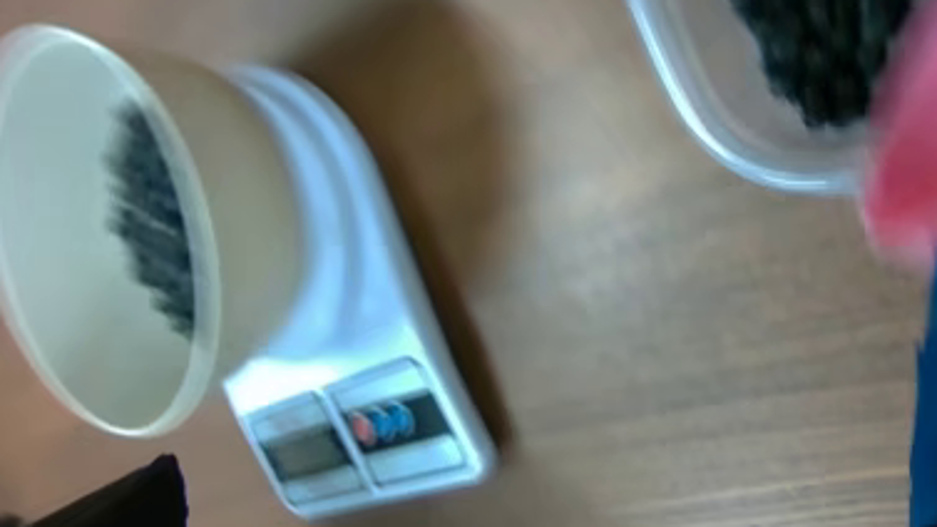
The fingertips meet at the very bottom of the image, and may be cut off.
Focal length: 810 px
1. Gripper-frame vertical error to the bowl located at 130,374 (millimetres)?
Down: 150 millimetres
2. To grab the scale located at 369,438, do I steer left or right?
Left
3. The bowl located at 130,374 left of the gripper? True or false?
True
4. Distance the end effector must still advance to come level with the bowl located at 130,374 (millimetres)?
233 millimetres
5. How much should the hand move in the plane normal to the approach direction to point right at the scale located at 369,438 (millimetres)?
Left: 101 millimetres / down: 184 millimetres
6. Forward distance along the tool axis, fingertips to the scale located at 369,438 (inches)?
9.1 inches
